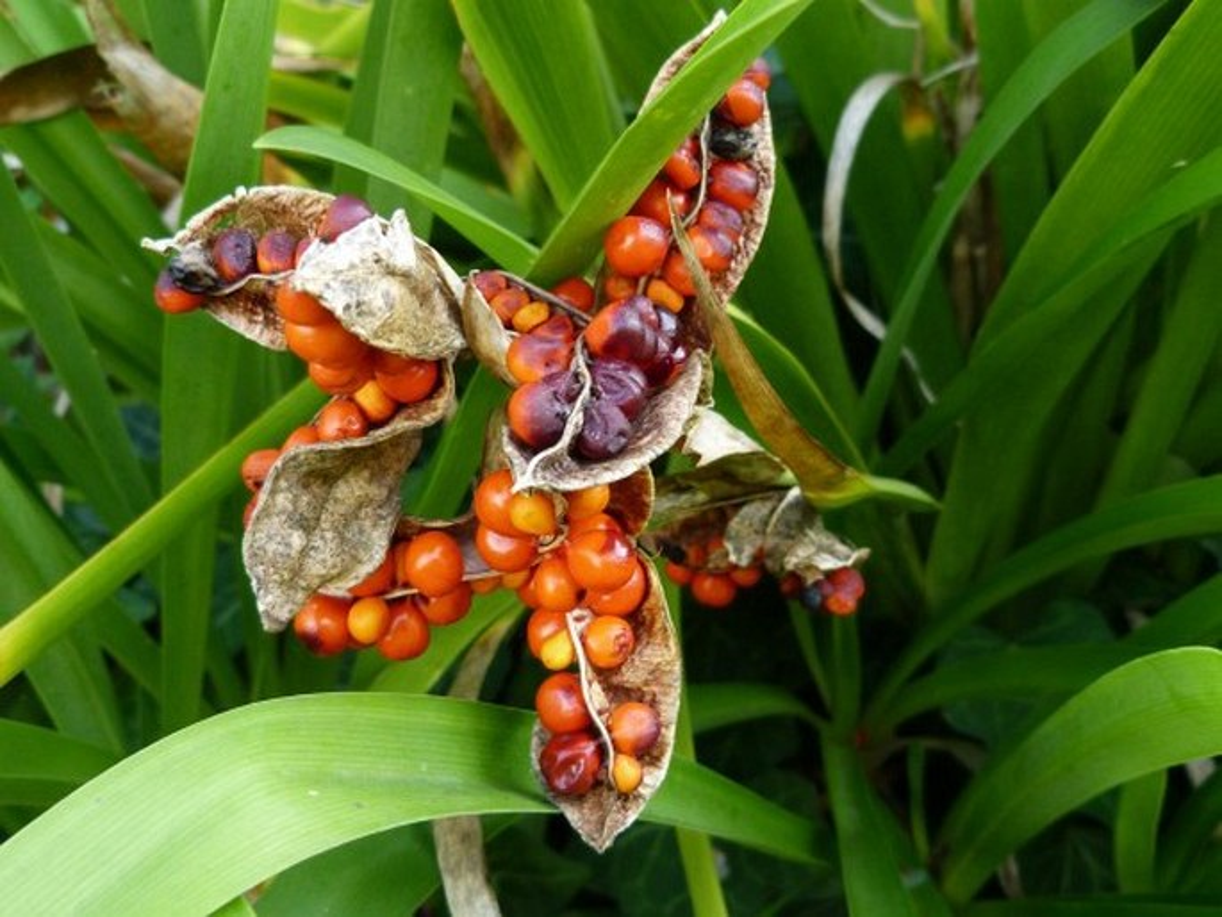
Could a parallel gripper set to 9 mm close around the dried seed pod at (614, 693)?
no
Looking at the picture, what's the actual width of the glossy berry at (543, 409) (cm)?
0.8 cm
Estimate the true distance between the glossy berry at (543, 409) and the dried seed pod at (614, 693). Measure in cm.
4.5 cm
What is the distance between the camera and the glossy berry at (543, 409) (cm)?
24.8 cm
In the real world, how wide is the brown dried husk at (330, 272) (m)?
0.021 m
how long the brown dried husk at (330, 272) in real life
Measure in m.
0.043 m
